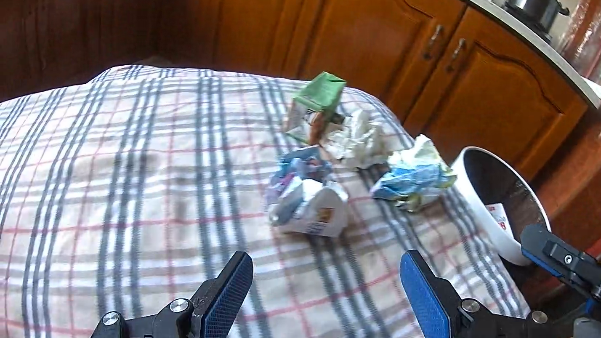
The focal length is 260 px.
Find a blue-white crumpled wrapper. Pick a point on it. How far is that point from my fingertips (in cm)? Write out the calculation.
Where the fingertips would meet: pixel (324, 255), depth ≈ 13.1 cm
Blue-white crumpled wrapper: pixel (415, 173), depth ≈ 20.8 cm
Forward = object depth − fingertip depth = 20.8 − 13.1 = 7.7 cm
Right of the fingertips ≈ 7.6 cm
Down from the fingertips ≈ -4.7 cm
Total distance = √(forward² + right² + down²) = √(7.7² + 7.6² + (-4.7)²) = 11.8 cm
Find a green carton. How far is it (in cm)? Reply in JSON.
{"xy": [318, 104], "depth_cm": 24.3}
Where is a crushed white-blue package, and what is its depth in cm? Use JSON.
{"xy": [309, 200], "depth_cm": 15.9}
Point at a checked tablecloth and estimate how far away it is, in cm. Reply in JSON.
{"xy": [126, 171], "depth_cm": 16.9}
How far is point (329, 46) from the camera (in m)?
0.715
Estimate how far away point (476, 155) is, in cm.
36.2
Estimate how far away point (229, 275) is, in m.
0.098
